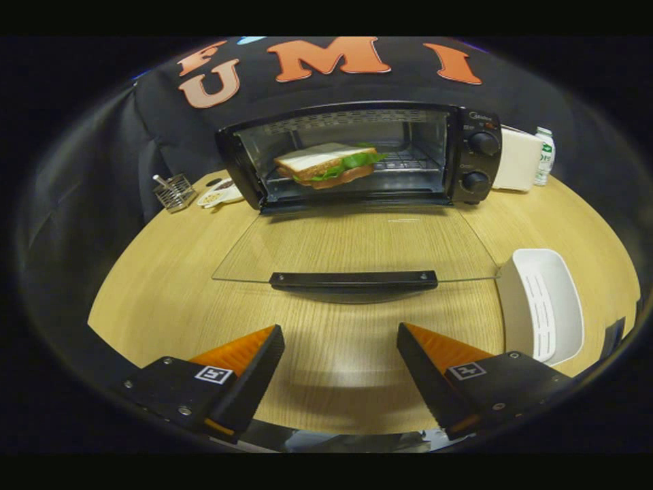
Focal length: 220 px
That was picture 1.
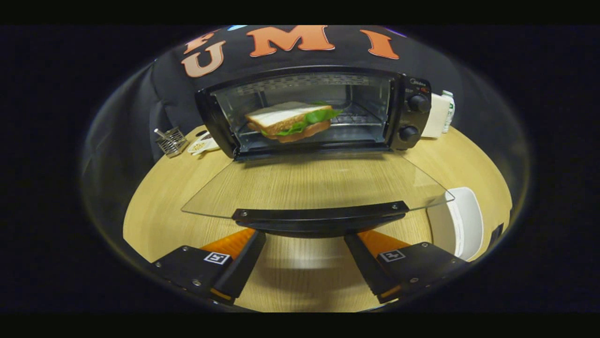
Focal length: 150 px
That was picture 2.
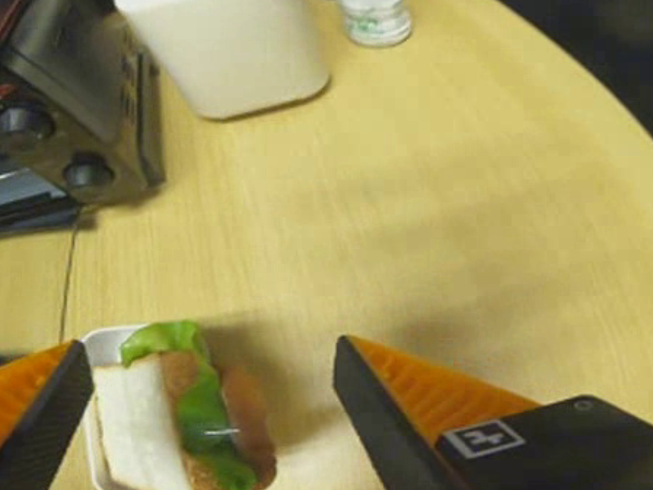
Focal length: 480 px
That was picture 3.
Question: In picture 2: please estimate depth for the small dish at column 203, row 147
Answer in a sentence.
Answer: The camera sees the small dish at column 203, row 147 at a depth of 37.5 cm.

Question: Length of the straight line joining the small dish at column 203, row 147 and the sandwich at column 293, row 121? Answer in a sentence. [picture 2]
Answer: As the crow flies, the small dish at column 203, row 147 to the sandwich at column 293, row 121 is 33.1 cm.

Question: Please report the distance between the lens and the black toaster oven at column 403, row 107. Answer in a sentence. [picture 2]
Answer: The range from the camera to the black toaster oven at column 403, row 107 is 16.6 cm.

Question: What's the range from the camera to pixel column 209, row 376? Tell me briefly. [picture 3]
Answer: Pixel column 209, row 376 is at a depth of 17.2 cm.

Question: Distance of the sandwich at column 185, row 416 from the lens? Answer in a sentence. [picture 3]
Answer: From where the picture was taken, the sandwich at column 185, row 416 is about 15.6 cm away.

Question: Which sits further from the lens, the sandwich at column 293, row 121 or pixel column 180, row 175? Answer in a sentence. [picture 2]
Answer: Seen from the camera, of pixel column 180, row 175 and the sandwich at column 293, row 121 the further one is pixel column 180, row 175.

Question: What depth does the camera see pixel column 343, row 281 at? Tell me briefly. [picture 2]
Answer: Pixel column 343, row 281 sits 11.9 cm from the camera.

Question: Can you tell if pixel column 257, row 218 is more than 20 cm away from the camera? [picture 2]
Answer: nope

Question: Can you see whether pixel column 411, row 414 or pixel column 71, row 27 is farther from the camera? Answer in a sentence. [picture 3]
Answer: Looking at pixel column 411, row 414 and pixel column 71, row 27, the one further back is pixel column 71, row 27.

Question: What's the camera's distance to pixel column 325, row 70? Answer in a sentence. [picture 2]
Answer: Looking through the camera, pixel column 325, row 70 is about 15.4 cm away.

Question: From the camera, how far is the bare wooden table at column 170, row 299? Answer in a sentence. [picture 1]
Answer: The depth of the bare wooden table at column 170, row 299 is 25.6 cm.

